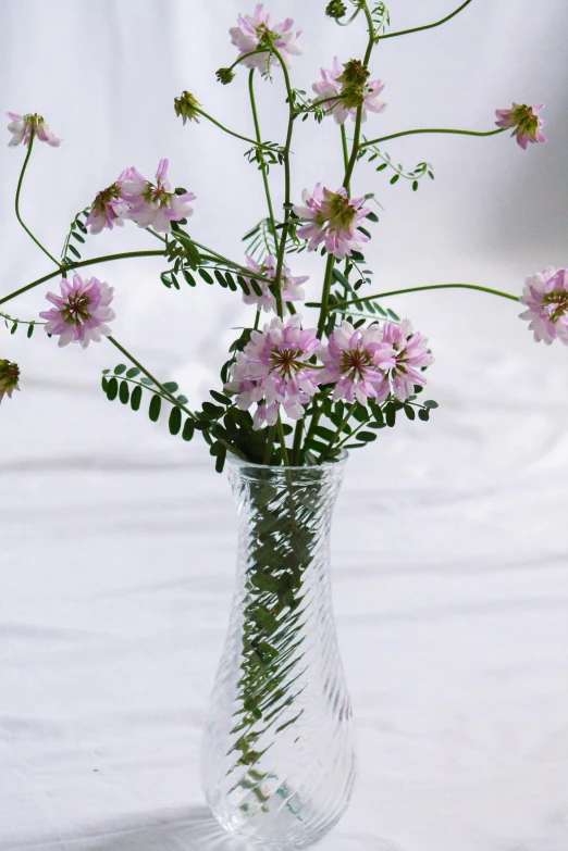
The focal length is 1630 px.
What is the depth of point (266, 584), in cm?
68.1
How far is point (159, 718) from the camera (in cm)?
83.1
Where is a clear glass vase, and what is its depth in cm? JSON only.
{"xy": [281, 667], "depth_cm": 69.0}
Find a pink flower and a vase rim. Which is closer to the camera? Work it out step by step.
Pink flower: pixel (275, 371), depth ≈ 58.3 cm
Vase rim: pixel (286, 468), depth ≈ 64.8 cm
Compare the depths: 58.3 < 64.8
Closer to the camera: pink flower
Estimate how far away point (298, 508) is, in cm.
66.1
